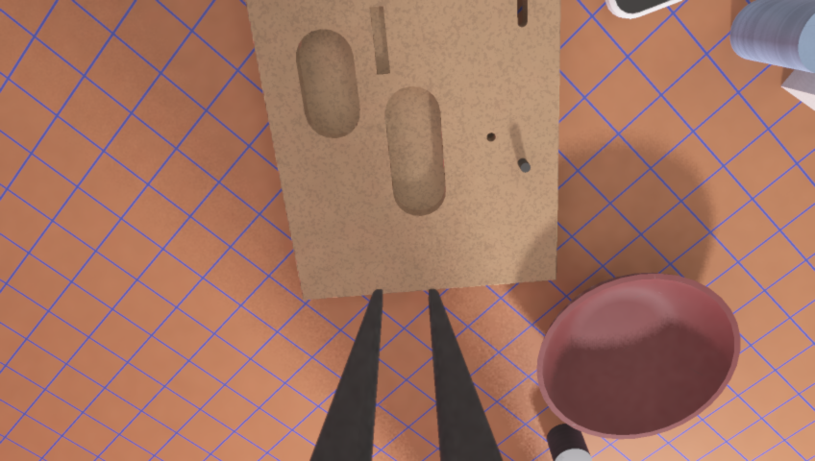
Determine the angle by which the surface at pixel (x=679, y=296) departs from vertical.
about 43 deg
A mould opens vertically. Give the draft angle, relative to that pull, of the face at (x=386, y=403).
about 90 deg
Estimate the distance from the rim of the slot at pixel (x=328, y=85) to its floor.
about 0.3 inches
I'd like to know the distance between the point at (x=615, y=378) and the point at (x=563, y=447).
about 2.0 inches
